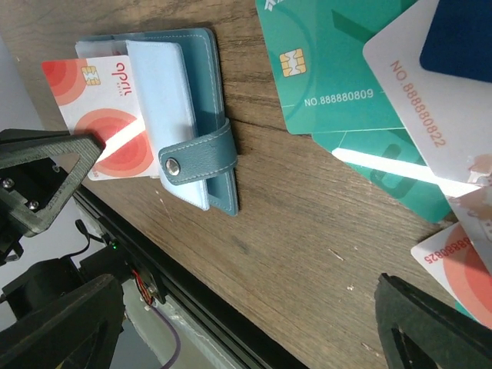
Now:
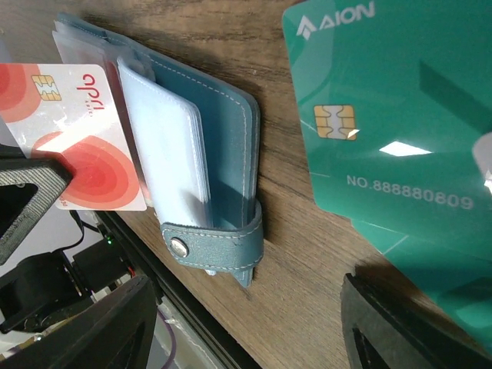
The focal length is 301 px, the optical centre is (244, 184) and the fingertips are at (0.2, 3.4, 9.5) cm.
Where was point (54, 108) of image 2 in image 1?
[95, 91]
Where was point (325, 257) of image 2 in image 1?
[299, 177]
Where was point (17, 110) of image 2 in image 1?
[68, 95]
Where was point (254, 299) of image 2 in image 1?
[251, 250]
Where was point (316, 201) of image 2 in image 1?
[288, 129]
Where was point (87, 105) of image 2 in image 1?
[118, 86]
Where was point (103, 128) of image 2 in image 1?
[128, 103]
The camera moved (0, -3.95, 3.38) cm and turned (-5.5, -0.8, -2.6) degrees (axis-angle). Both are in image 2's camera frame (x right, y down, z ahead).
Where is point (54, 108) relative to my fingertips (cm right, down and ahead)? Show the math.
In image 1: (95, 91)
Lens distortion: small
With the camera's turn undone = (95, 91) rotated by (5.5, 0.8, 2.6) degrees = (100, 52)
Shift in y = 52 - 108 = -56 px
Pixels from centre = 52 - 184 = -132 px
Depth = (focal length * move down - pixels from centre * move ahead) / shift = (301 * (-3.95) - (-132) * 3.38) / (-56) = (-1188.95 - (-446.16)) / (-56) = -742.79 / (-56) = 13.3 cm
Right of the camera = (x - centre x) * depth / focal length = (54 - 244) * 13.3 / 301 = -8.4 cm
Down from the camera = (y - centre y) * depth / focal length = (108 - 184) * 13.3 / 301 = -3.4 cm
From the fingertips = (right, down, depth) - fingertips = (-8.4, -3.4, 13.3) - (0.2, 3.4, 9.5) = (-8.6, -6.8, 3.8) cm
Between the fingers? no
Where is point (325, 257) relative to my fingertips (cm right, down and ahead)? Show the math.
In image 1: (299, 177)
Lens distortion: small
With the camera's turn undone = (299, 177) rotated by (5.5, 0.8, 2.6) degrees = (305, 151)
Shift in y = 151 - 257 = -106 px
Pixels from centre = 151 - 184 = -33 px
Depth = (focal length * move down - pixels from centre * move ahead) / shift = (301 * (-3.95) - (-33) * 3.38) / (-106) = (-1188.95 - (-111.54)) / (-106) = -1077.41 / (-106) = 10.2 cm
Right of the camera = (x - centre x) * depth / focal length = (325 - 244) * 10.2 / 301 = 2.7 cm
Down from the camera = (y - centre y) * depth / focal length = (257 - 184) * 10.2 / 301 = 2.5 cm
From the fingertips = (right, down, depth) - fingertips = (2.7, 2.5, 10.2) - (0.2, 3.4, 9.5) = (2.5, -0.9, 0.7) cm
Between the fingers? maybe
